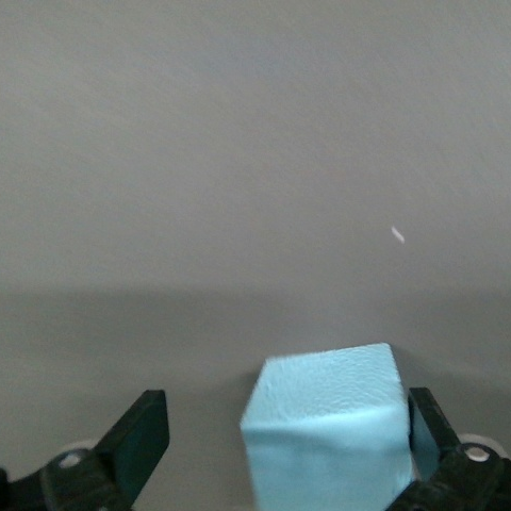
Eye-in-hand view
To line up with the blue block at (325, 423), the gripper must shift right.
